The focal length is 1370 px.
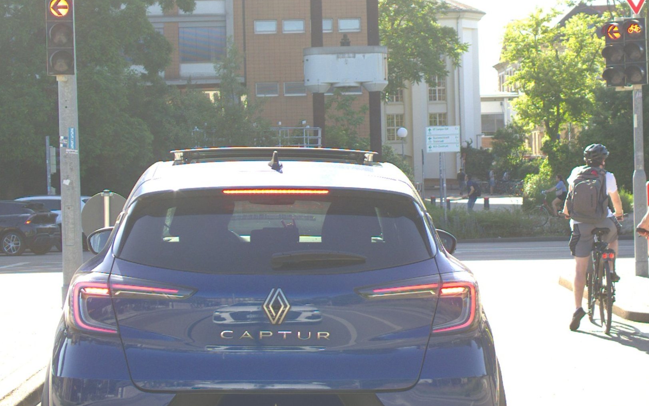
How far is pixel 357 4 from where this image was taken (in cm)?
7942

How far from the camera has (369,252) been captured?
4928 mm

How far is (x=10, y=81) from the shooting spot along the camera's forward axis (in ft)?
169

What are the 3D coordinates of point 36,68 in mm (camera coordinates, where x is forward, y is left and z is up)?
(52312, 11016, 5102)

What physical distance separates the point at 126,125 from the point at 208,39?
27.0 m

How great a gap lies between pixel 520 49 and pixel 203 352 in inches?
2994

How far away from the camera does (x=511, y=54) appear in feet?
258

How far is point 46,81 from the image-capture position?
52.7 m

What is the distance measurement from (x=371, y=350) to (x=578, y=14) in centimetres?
6734

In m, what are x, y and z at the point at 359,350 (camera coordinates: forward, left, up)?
(4.87, -0.12, -0.52)

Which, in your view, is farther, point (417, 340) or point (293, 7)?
point (293, 7)

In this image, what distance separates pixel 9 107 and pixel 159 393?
1871 inches

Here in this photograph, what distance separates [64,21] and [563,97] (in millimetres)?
32739

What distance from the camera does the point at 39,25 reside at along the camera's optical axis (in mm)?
56373

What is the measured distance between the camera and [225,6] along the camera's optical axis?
3132 inches

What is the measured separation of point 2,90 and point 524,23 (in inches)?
1437

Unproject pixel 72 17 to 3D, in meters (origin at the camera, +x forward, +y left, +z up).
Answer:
(53.98, 9.95, 7.29)

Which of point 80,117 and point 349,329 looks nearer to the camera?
point 349,329

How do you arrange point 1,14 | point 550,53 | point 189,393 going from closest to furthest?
point 189,393, point 1,14, point 550,53

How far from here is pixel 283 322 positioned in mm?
4769

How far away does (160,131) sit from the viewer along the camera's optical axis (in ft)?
178

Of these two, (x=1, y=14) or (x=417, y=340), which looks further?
(x=1, y=14)

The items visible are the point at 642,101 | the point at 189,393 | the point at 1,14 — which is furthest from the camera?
the point at 1,14
